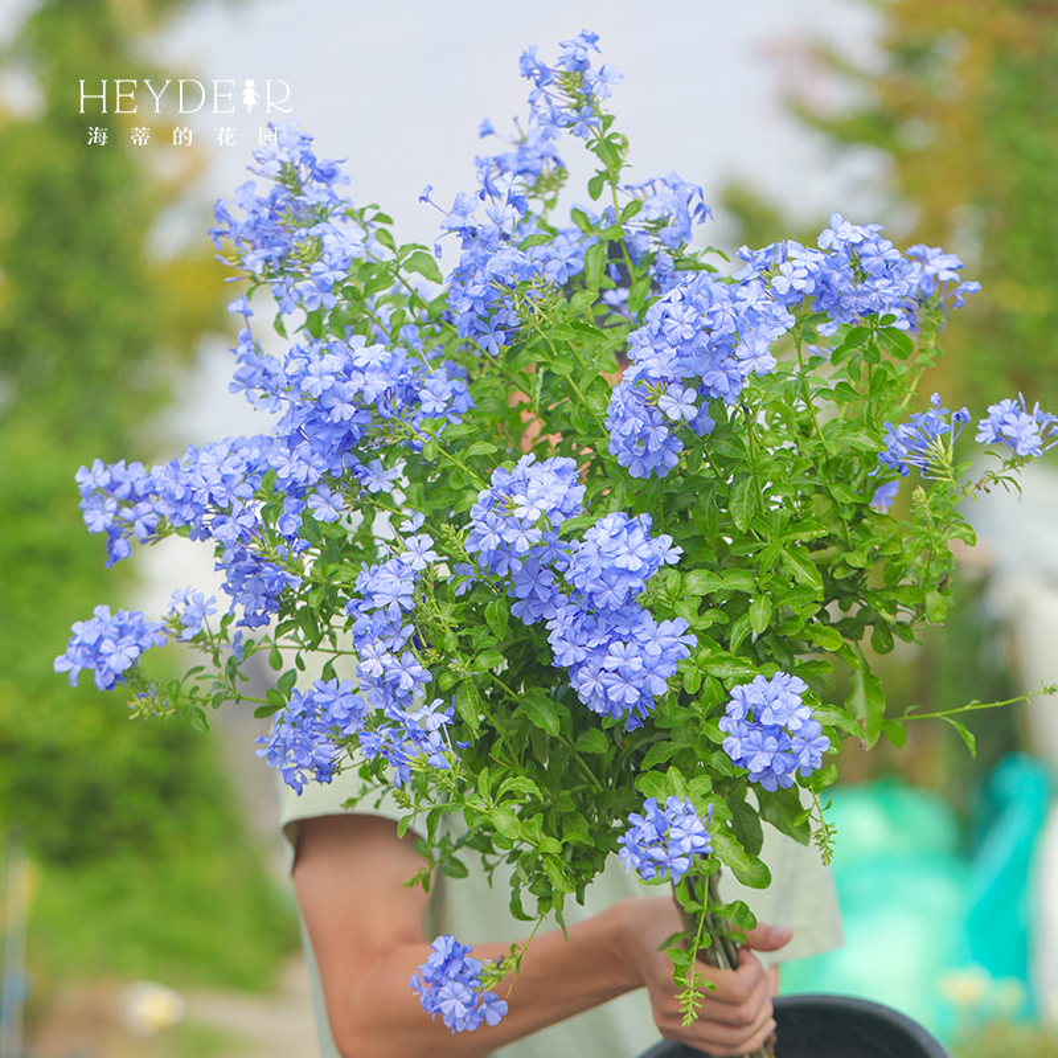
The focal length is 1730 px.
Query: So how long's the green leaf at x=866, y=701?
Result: ~5.3 cm.
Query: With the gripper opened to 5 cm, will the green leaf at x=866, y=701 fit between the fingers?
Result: Yes.
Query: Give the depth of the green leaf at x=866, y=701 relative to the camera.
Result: ~107.3 cm.
